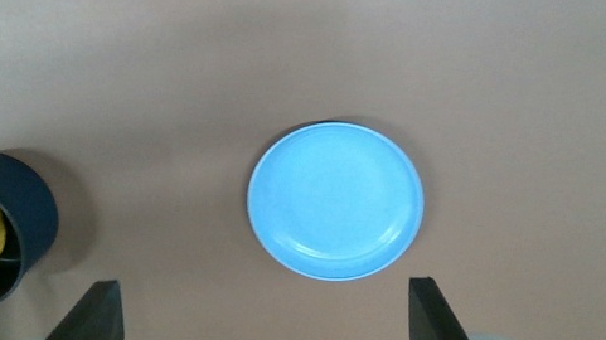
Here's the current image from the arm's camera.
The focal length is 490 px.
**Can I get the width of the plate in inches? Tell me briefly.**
It measures about 7.9 inches.

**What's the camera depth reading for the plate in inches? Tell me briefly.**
Roughly 22.6 inches from the viewpoint.

